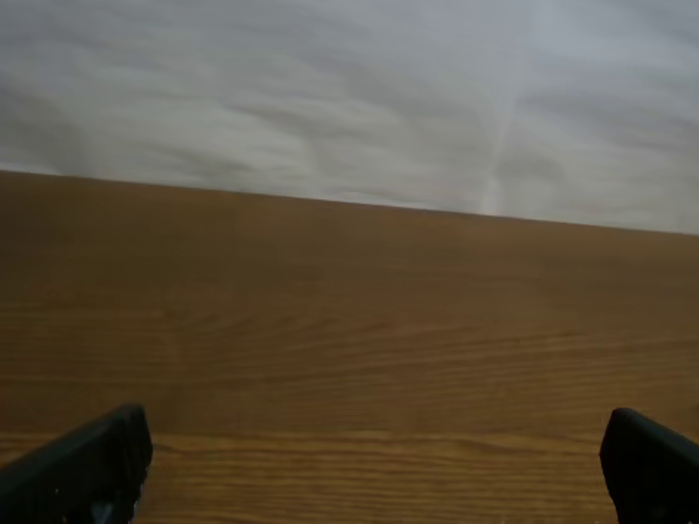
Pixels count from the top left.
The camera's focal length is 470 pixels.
is pixel (95, 246) further away than 700 millimeters from cam
Answer:
No.
Is the gap between the camera and the pale wall seen at (380, 101) smaller than 1400 millimeters?
Answer:
Yes.
Find which of pixel (187, 483) and pixel (670, 261) lies farther from the camera.
Answer:
Farther: pixel (670, 261)
What's the distance from my viewpoint to pixel (179, 111)? I need it in mm.
Answer:
Roughly 572 millimeters.
What's the distance from my viewpoint to pixel (631, 328)? I need it in mm.
Answer:
It's about 461 millimeters away.
Could you estimate how far pixel (155, 284) is from the camera? I need it in mm.
Answer:
Looks like 426 millimeters.
In three-dimensional space, how far apart are pixel (72, 57) and the pale wall seen at (380, 101)? I need it in mm.
Answer:
That's roughly 350 millimeters.
Depth estimate for pixel (72, 57), please. I need it in mm.
Answer:
It's 534 millimeters away.
